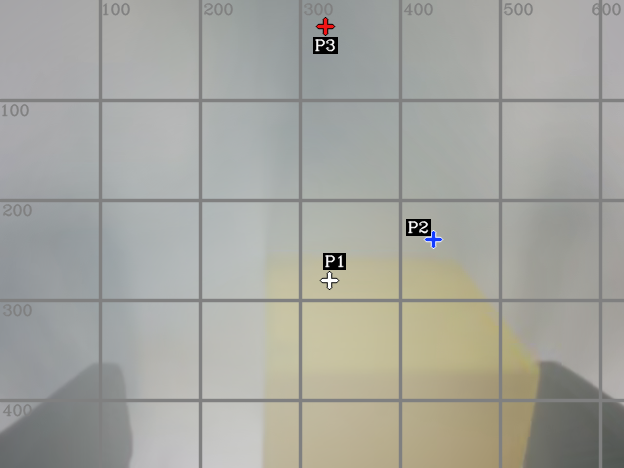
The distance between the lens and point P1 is 0.127 m.
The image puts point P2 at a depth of 0.139 m.
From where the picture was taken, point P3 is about 0.122 m away.
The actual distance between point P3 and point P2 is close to 0.054 m.
